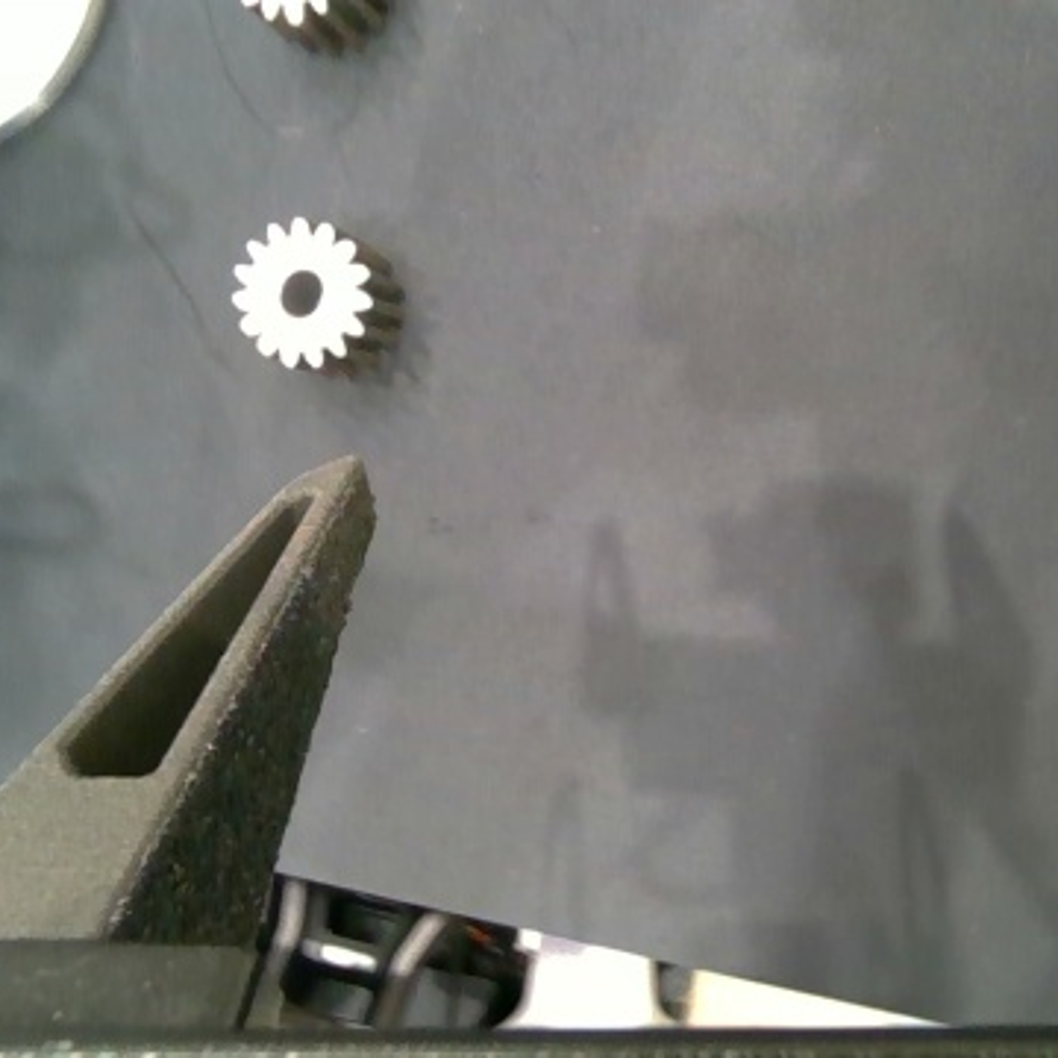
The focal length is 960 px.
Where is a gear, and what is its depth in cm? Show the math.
Position in the image: (321, 295)
Edges: (243, 287), (398, 302)
Apparent span = √((398 - 243)² + (302 - 287)²) = 156 px
Physical span ≈ 4.4 cm
Depth = focal length × physical span / apparent span = 960 × 4.4 / 156 = 27.1 cm
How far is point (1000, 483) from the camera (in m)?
0.270
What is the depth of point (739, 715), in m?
0.285
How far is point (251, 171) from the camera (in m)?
0.299
